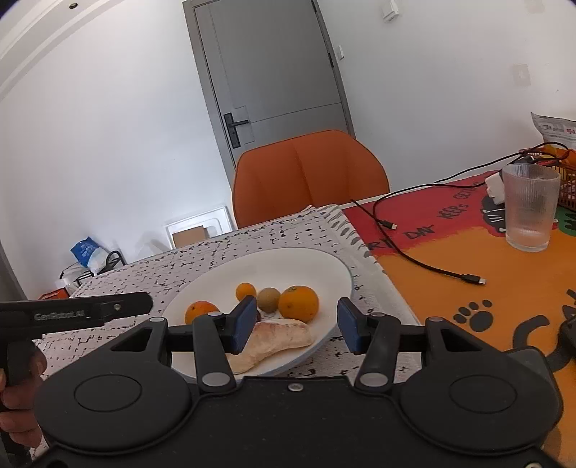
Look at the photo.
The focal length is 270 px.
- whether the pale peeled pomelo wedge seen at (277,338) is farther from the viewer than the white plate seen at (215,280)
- no
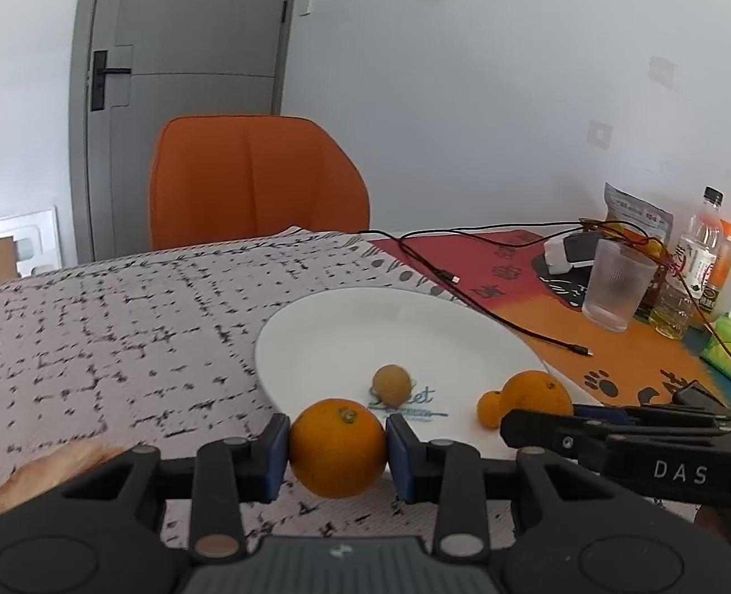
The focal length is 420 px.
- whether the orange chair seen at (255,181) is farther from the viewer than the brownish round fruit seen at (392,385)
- yes
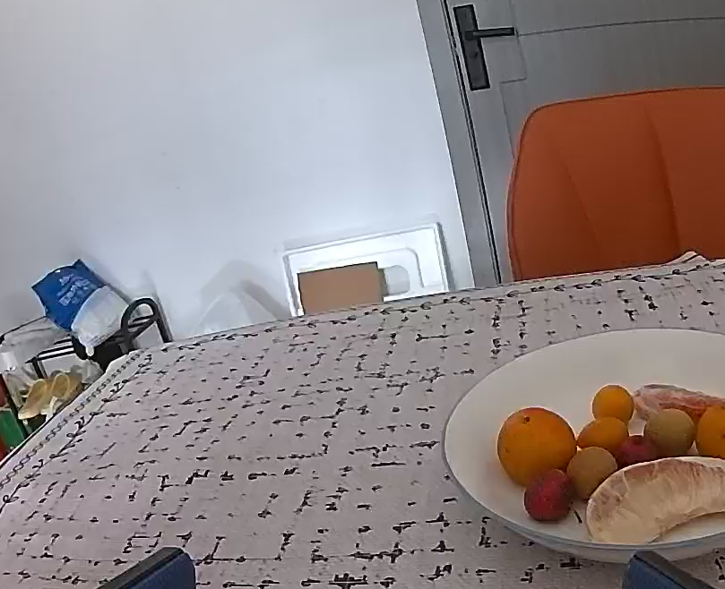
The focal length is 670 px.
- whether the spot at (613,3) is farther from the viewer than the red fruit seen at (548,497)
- yes
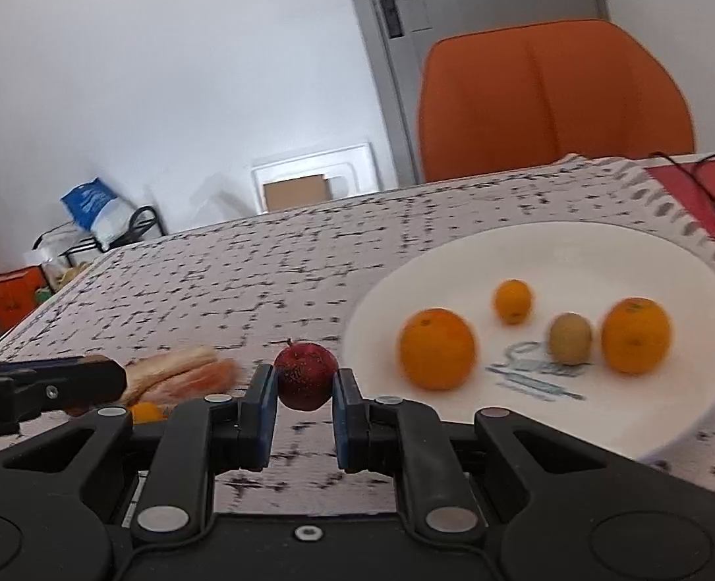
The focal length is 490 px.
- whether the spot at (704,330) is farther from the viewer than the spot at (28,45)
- no
